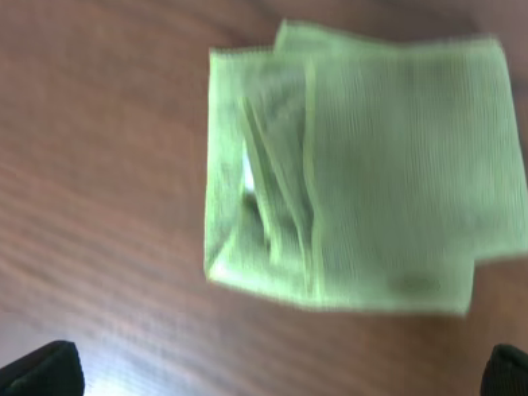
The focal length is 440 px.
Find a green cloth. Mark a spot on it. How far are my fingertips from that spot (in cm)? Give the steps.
Where the fingertips would meet: pixel (273, 365), depth ≈ 9.5 cm
Green cloth: pixel (369, 123), depth ≈ 23.8 cm
Ahead = object depth − fingertip depth = 23.8 − 9.5 = 14.3 cm
Right of the fingertips ≈ 5.1 cm
Down from the fingertips ≈ -8.1 cm
Straight-line distance = √(ahead² + right² + down²) = √(14.3² + 5.1² + (-8.1)²) = 17.2 cm
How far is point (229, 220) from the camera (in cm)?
24.1
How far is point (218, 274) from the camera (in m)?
0.23
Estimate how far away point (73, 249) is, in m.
0.26
